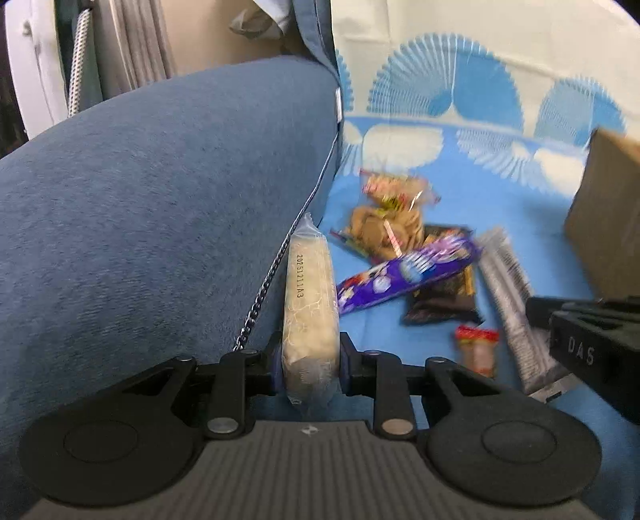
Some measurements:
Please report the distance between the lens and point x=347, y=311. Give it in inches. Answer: 8.1 inches.
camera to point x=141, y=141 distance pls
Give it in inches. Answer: 4.1 inches.
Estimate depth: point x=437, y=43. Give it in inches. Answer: 13.8 inches.
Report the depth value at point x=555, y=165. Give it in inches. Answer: 14.2 inches.
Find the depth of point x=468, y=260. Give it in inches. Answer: 6.8 inches.
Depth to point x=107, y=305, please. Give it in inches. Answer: 2.9 inches.
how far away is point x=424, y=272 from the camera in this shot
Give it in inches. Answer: 7.2 inches.
